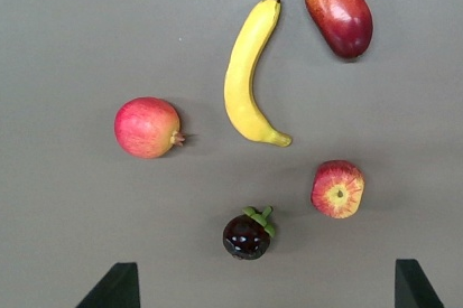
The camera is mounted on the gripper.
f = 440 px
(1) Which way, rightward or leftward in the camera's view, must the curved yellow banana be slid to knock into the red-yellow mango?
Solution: rightward
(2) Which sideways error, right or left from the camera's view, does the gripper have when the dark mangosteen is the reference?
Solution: right
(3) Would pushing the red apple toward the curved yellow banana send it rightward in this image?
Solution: no
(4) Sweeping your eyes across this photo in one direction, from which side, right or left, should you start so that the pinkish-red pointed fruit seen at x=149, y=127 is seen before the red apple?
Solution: left
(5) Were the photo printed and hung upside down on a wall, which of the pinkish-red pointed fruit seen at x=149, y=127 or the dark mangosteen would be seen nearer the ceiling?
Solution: the dark mangosteen
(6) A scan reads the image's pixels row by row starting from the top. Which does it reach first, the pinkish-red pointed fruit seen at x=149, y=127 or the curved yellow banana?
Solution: the curved yellow banana
